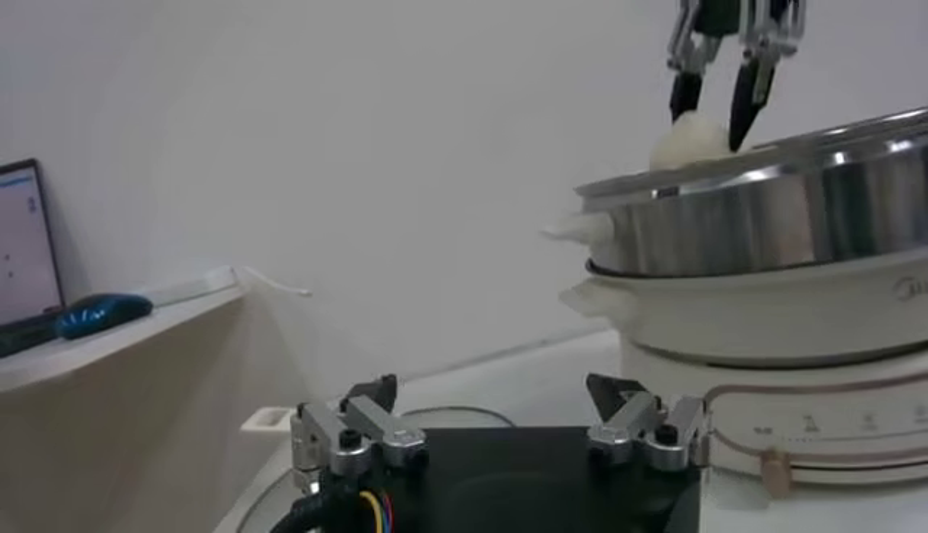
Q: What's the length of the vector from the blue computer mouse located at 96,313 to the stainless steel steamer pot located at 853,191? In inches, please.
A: Roughly 25.2 in in a straight line.
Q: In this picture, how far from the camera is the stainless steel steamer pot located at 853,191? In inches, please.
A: Roughly 10.5 in from the viewpoint.
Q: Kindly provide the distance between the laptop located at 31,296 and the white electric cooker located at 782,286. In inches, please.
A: It comes to 35.7 in.
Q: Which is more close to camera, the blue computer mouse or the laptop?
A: That would be the blue computer mouse.
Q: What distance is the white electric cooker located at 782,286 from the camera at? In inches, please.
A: Around 11.2 in.
